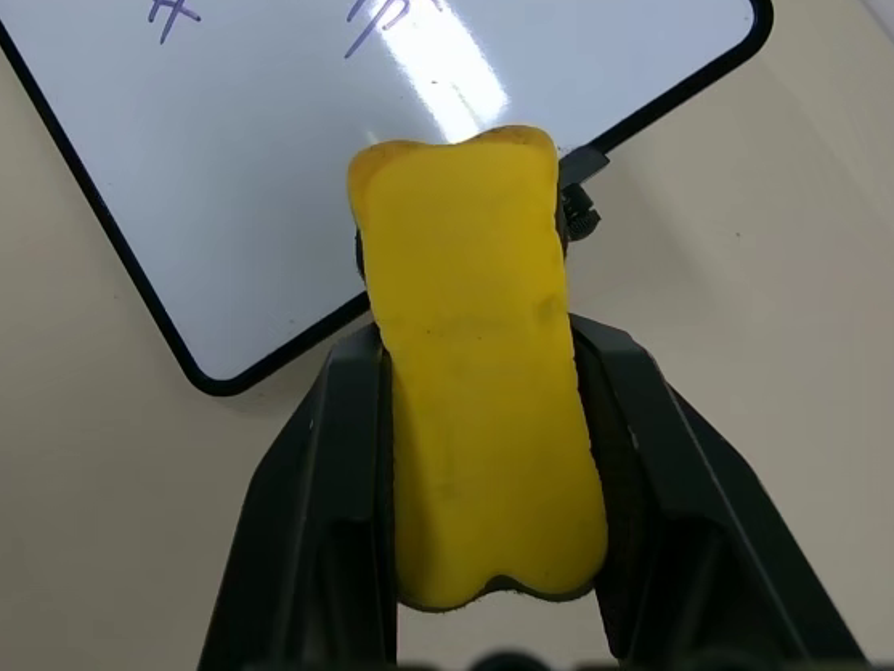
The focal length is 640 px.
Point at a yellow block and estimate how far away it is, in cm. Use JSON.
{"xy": [475, 447], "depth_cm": 7.4}
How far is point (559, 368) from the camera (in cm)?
7.7
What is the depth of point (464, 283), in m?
0.08
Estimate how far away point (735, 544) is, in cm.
6.0
